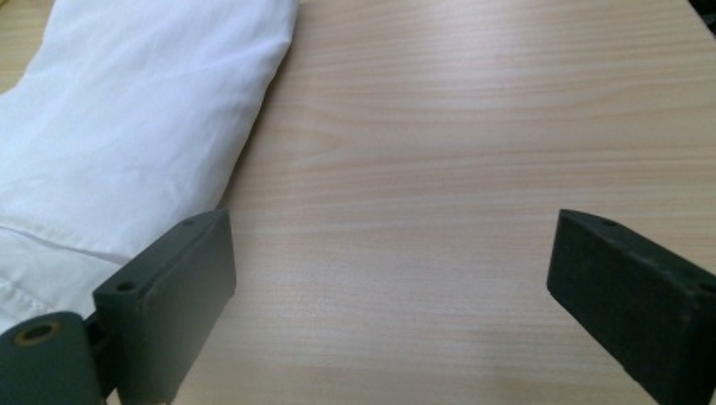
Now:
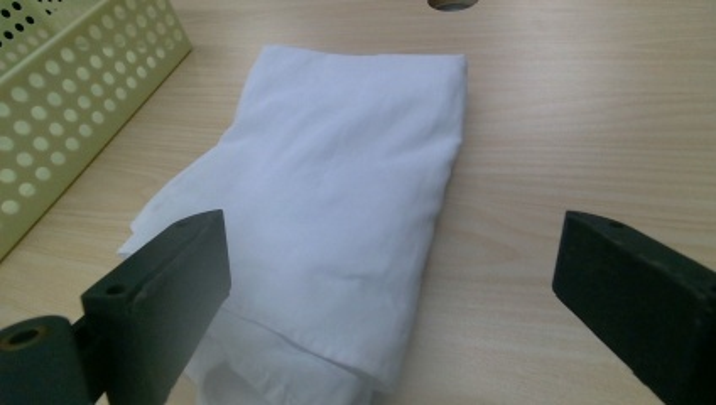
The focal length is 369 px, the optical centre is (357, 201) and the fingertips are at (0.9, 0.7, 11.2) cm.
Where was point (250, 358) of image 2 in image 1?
out of view
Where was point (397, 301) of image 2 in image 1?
[182, 187]
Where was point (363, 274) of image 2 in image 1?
[143, 164]
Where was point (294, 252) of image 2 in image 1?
[74, 157]
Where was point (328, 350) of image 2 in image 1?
[83, 241]
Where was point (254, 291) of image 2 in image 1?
[13, 198]
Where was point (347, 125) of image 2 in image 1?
[160, 35]
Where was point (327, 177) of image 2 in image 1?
[132, 86]
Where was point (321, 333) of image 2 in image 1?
[80, 226]
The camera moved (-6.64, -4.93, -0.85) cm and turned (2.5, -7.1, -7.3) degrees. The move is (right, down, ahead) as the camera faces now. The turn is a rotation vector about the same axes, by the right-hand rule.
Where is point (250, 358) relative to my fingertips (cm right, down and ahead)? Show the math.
Match in image 1: out of view, so can't triangulate
Depth by eye ~ 14.3 cm
Right of the camera = (x - centre x) * depth / focal length = (250 - 357) * 14.3 / 369 = -4.1 cm
Down from the camera = (y - centre y) * depth / focal length = (358 - 201) * 14.3 / 369 = 6.1 cm
Offset = (right, down, depth) - fingertips = (-4.1, 6.1, 14.3) - (0.9, 0.7, 11.2) = (-5.0, 5.4, 3.1) cm
If I closed now, would that point be between the fingertips? no
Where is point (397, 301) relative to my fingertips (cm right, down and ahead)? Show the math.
Match in image 1: (182, 187)
Lens distortion: small
Corrected for the turn = (182, 187) rotated by (-2.5, 7.1, 7.3) degrees = (237, 185)
Parallax in x = 237 - 397 = -160 px
Pixels from centre = 237 - 357 = -120 px
Depth = (focal length * move right - pixels from centre * move ahead) / parallax = (369 * (-6.64) - (-120) * (-0.85)) / (-160) = (-2450.16 - 102) / (-160) = -2552.16 / (-160) = 16.0 cm
Right of the camera = (x - centre x) * depth / focal length = (397 - 357) * 16.0 / 369 = 1.7 cm
Down from the camera = (y - centre y) * depth / focal length = (301 - 201) * 16.0 / 369 = 4.3 cm
Offset = (right, down, depth) - fingertips = (1.7, 4.3, 16.0) - (0.9, 0.7, 11.2) = (0.8, 3.6, 4.8) cm
If I closed now, would that point be between the fingertips? no
